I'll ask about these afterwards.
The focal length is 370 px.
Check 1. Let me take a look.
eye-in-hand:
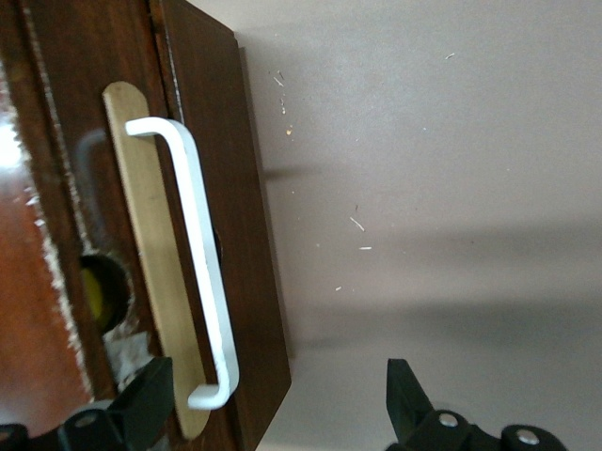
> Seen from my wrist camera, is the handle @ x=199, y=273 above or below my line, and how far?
0.037 m up
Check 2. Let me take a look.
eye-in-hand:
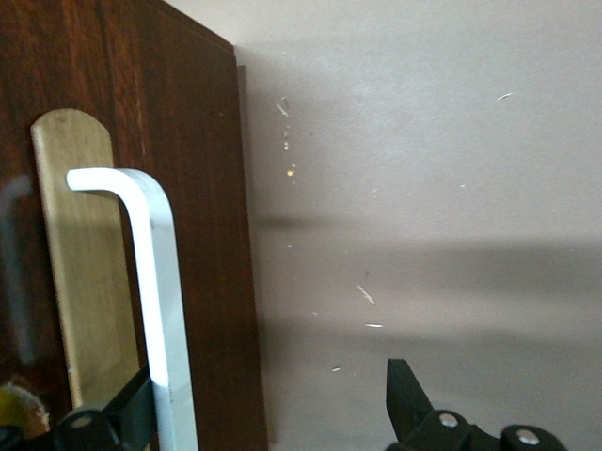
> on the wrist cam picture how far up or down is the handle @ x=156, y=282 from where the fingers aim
0.048 m up
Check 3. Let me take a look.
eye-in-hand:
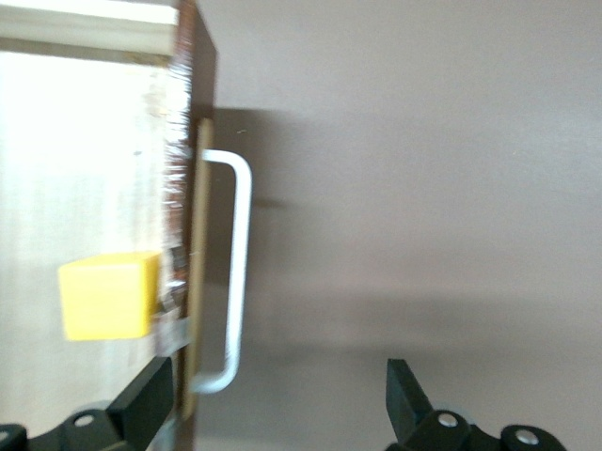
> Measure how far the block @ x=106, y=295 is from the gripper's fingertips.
About 0.130 m
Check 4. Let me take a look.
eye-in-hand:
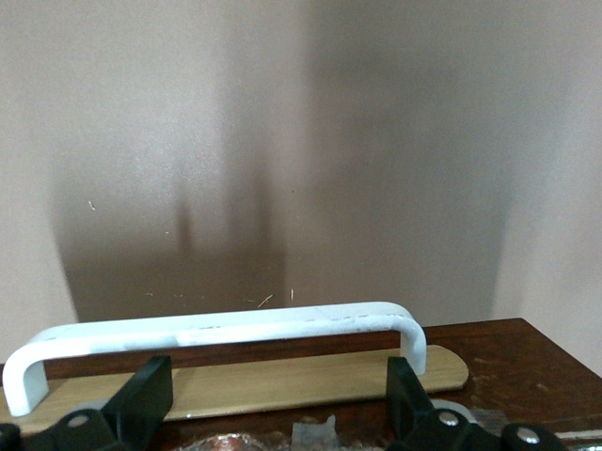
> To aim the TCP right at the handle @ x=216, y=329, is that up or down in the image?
Up
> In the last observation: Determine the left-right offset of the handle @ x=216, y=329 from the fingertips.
0.023 m left
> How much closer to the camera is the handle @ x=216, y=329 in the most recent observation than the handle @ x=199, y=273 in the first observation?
0.051 m
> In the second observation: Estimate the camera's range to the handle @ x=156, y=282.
About 0.121 m
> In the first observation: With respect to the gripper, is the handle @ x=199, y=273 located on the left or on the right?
Left
